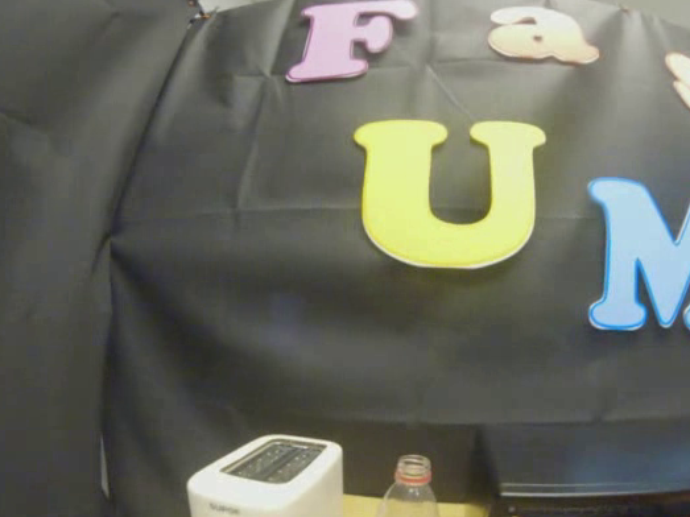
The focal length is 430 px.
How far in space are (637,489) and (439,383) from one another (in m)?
0.429

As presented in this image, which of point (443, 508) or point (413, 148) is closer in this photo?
point (443, 508)

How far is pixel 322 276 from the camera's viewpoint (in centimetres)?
74.9

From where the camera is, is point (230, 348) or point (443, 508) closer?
point (443, 508)

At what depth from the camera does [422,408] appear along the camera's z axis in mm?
672

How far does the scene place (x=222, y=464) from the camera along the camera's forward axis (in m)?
0.418

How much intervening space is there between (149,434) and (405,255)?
0.650 meters

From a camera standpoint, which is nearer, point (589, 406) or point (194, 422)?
point (589, 406)

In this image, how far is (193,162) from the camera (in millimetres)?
851

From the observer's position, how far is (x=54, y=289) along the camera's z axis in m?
0.635

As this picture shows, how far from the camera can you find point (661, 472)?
0.955 feet

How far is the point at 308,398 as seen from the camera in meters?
0.708

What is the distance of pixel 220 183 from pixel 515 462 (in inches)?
29.67

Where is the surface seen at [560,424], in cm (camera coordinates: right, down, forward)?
(37.8, 31.5, 61.4)

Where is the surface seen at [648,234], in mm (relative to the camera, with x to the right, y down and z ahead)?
(569, -87, 660)

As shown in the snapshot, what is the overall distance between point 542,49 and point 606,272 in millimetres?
608

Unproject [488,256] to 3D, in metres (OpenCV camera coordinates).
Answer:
(0.247, -0.010, 0.705)

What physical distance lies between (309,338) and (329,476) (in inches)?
12.72

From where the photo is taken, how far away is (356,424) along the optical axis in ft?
2.242

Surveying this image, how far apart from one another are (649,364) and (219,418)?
827 mm

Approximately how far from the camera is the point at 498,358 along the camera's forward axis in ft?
2.190
